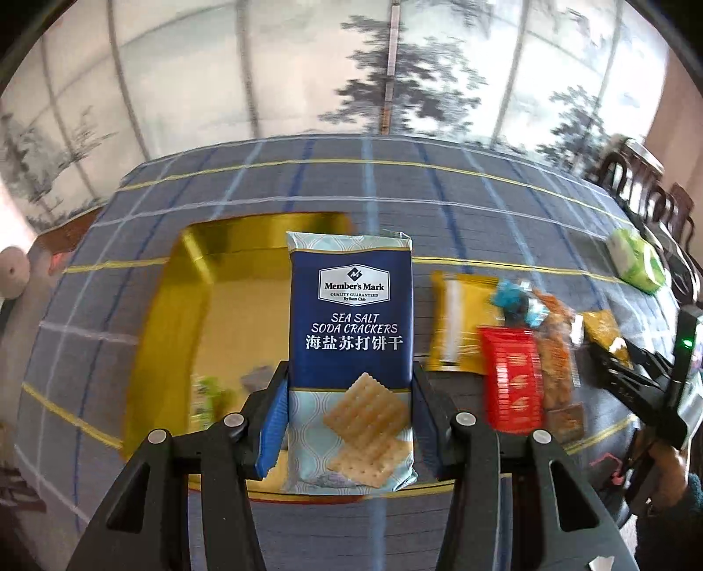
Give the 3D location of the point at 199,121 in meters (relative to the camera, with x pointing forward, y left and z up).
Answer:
(0.730, 0.559, 0.657)

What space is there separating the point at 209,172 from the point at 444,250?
0.398 meters

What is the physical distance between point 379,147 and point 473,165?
0.175m

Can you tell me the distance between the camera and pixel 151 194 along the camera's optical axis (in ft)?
1.184

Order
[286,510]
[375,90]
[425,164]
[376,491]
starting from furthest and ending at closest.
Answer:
[375,90] → [425,164] → [286,510] → [376,491]

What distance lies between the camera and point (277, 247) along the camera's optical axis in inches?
10.76

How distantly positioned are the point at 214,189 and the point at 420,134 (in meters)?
0.815

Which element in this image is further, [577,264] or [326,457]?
[577,264]

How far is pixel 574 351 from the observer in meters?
0.216

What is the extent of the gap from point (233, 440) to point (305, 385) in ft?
0.123

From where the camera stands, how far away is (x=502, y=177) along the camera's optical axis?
40.2 centimetres

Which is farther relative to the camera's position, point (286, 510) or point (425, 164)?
point (425, 164)

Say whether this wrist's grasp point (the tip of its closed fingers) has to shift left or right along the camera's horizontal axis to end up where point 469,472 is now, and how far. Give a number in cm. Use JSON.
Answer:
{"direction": "right", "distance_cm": 3.0}

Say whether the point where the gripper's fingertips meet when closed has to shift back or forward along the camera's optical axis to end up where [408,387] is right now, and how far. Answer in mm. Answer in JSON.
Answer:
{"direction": "back", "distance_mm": 32}

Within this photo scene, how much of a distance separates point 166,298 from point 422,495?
26.3cm

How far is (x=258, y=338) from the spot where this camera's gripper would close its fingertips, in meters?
0.121

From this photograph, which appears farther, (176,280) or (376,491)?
(176,280)

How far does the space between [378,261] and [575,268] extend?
1.165 ft

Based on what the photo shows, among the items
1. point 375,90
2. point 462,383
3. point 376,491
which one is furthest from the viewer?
point 375,90

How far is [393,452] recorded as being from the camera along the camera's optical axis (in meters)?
0.090

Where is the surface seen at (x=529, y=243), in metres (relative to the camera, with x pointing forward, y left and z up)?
(0.302, -0.241, 0.074)

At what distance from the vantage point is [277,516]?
0.464 ft

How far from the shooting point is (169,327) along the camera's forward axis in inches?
8.11

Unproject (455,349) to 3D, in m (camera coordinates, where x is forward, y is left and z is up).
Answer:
(0.206, -0.086, -0.041)

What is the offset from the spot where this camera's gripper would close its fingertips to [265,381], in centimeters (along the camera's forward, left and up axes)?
(3.4, 5.5, -1.9)

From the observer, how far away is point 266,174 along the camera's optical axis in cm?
37.0

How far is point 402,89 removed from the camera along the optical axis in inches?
27.41
